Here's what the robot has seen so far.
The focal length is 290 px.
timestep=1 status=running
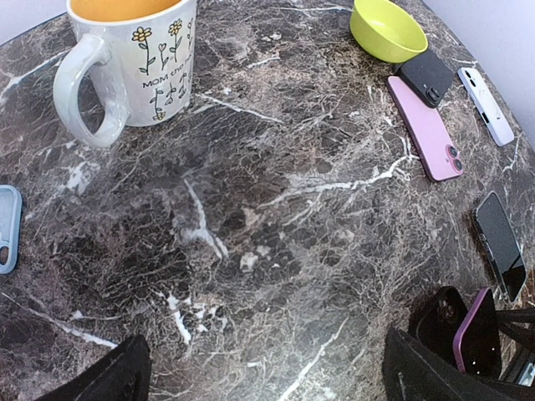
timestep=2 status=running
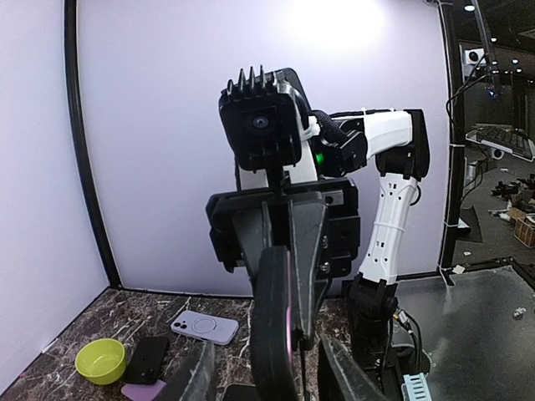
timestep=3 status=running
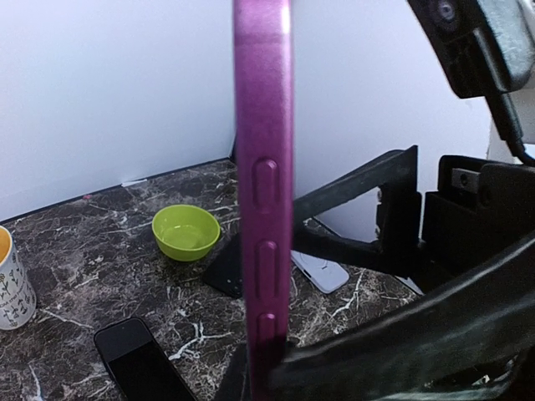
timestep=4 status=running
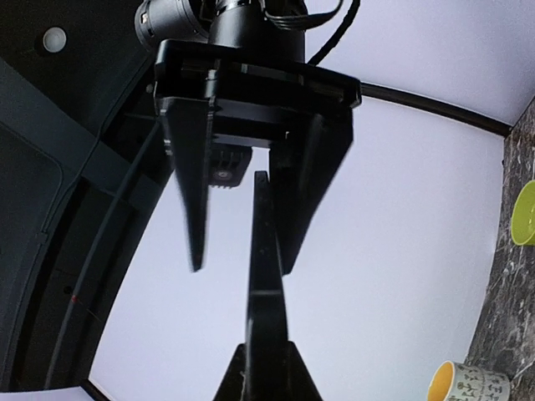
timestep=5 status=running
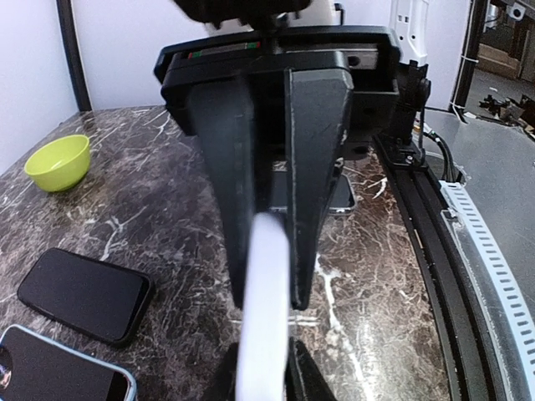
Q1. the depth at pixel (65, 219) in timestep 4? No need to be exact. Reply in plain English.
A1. It's roughly 2249 mm from the lens.

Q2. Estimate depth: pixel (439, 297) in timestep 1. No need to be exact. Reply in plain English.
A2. Close to 242 mm.

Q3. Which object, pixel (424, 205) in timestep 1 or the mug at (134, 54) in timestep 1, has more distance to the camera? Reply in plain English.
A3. I'd go with pixel (424, 205) in timestep 1.

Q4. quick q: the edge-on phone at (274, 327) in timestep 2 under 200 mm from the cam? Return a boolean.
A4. True

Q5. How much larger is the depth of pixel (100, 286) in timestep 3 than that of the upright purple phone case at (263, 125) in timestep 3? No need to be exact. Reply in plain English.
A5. By about 334 mm.

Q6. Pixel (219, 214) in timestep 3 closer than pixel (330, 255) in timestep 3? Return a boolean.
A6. False

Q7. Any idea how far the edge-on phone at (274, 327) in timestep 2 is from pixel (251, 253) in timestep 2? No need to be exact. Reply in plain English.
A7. ~74 mm

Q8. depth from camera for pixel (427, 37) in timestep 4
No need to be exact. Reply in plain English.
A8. The camera is 529 mm from pixel (427, 37) in timestep 4.

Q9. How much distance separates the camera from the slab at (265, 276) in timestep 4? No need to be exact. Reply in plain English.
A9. Its depth is about 85 mm.

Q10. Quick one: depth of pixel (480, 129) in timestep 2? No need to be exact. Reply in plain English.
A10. Its depth is about 534 mm.

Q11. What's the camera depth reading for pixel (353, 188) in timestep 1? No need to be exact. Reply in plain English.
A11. 261 mm from the camera.

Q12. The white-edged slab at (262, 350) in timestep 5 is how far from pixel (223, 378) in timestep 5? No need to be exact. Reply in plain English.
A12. It comes to 18 mm.

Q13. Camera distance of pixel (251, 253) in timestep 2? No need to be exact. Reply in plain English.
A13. It's roughly 152 mm from the lens.

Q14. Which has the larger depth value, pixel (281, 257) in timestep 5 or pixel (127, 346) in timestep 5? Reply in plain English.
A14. Pixel (127, 346) in timestep 5, I'd say.

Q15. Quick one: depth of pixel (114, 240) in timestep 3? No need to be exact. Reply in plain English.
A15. About 450 mm.

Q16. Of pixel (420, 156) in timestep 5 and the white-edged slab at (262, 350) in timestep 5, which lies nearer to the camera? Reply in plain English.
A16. Going with the white-edged slab at (262, 350) in timestep 5.

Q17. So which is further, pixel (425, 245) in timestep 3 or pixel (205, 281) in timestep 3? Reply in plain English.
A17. The more distant is pixel (205, 281) in timestep 3.

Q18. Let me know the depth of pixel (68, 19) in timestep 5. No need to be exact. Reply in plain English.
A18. 530 mm.

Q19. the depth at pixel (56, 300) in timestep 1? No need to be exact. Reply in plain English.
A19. 176 mm.

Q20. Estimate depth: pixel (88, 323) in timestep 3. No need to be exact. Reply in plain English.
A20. Depth: 316 mm.

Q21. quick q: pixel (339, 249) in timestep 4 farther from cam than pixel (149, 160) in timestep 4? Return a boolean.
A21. False

